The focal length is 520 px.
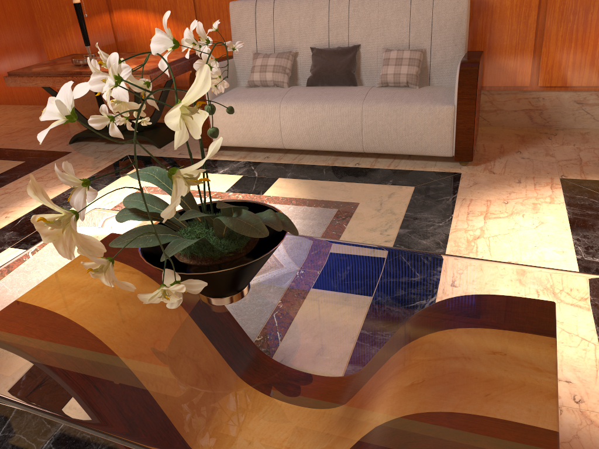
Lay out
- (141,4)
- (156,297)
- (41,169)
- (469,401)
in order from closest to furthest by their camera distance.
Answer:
(156,297) → (469,401) → (41,169) → (141,4)

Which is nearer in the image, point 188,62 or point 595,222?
point 595,222

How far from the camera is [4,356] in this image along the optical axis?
1084mm

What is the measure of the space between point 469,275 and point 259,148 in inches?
101

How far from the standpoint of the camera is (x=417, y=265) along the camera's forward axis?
126cm

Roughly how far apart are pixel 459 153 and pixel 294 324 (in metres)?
2.15

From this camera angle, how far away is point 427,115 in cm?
294

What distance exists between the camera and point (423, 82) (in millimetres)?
3251

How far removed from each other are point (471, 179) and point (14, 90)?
4816mm

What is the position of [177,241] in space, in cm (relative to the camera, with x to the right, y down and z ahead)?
(-25, 8, 105)

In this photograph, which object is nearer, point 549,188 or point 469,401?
point 469,401

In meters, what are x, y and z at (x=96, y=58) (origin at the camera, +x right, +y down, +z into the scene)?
(-1.43, -1.02, 3.65)

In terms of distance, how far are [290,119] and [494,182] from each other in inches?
49.7

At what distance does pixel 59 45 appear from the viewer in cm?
452

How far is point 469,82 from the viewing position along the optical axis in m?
2.79

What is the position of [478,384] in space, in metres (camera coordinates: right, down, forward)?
(0.31, 0.32, 0.91)

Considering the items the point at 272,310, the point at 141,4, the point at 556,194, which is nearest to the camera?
the point at 272,310

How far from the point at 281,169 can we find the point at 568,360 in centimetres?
240

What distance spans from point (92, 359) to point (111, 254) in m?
0.43

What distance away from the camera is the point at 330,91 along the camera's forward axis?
325 cm

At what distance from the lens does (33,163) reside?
3711 mm

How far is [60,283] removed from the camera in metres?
1.32
